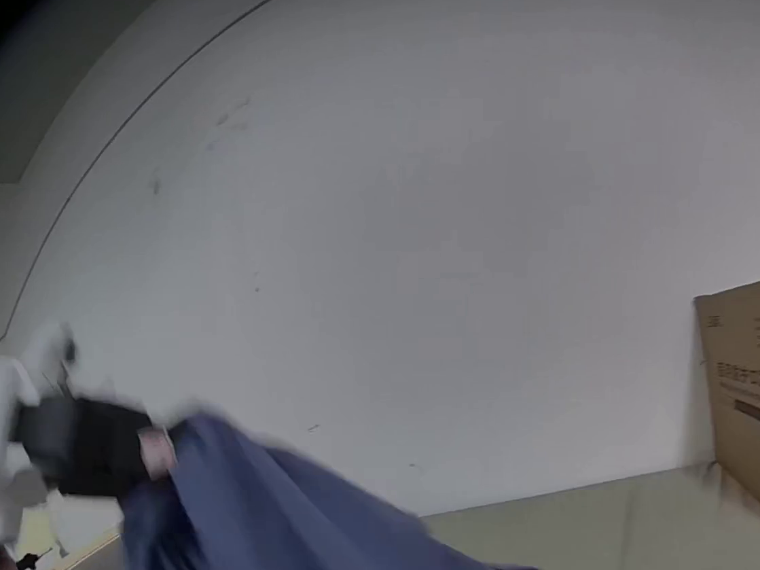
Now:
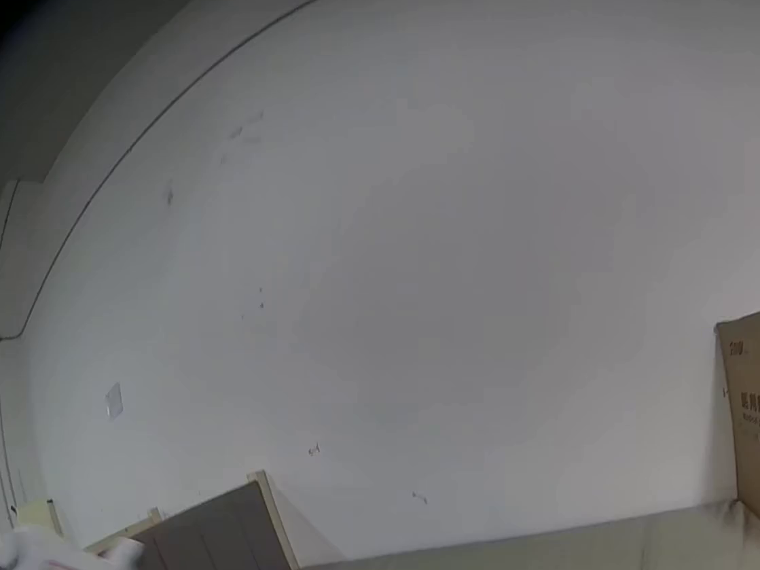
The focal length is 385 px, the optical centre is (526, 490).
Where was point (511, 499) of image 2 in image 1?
[503, 465]
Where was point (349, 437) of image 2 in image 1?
[346, 412]
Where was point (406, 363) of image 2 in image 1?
[400, 339]
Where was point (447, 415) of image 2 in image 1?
[440, 387]
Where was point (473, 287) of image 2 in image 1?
[462, 265]
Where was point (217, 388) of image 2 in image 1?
[213, 372]
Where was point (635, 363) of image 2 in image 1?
[617, 336]
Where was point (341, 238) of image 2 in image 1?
[332, 221]
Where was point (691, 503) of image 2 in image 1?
[672, 465]
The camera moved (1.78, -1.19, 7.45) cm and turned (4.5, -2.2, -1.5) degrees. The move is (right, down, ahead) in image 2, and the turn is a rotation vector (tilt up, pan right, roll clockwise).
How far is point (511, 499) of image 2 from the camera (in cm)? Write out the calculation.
In image 1: (503, 465)
Lens distortion: small
With the camera's turn undone = (503, 465) rotated by (-4.5, 2.2, 1.5) degrees = (518, 495)
Disparity in x = 518 - 511 = 7 px, too small to triangulate
Estimated depth ≈ 109.6 cm
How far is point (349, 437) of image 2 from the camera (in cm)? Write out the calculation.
In image 1: (346, 412)
Lens distortion: too large to triangulate
Estimated depth ≈ 110.5 cm
